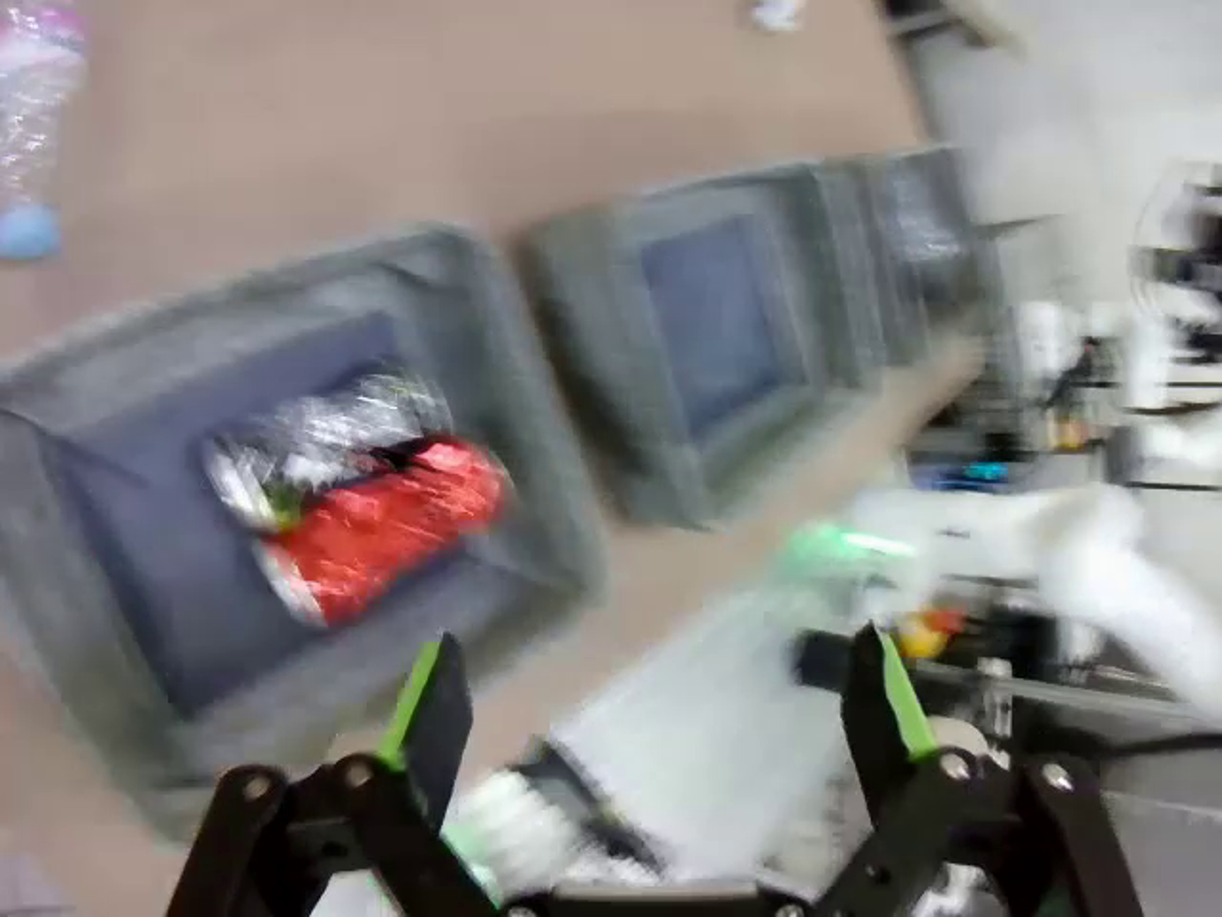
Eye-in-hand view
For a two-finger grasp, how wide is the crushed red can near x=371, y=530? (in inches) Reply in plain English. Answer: The crushed red can near x=371, y=530 has a width of 2.0 inches.
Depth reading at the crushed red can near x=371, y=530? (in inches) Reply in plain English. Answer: Along the camera's viewing axis, the crushed red can near x=371, y=530 is 13.1 inches out.
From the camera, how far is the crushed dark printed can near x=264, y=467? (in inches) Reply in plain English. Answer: The depth at the crushed dark printed can near x=264, y=467 is 11.7 inches.
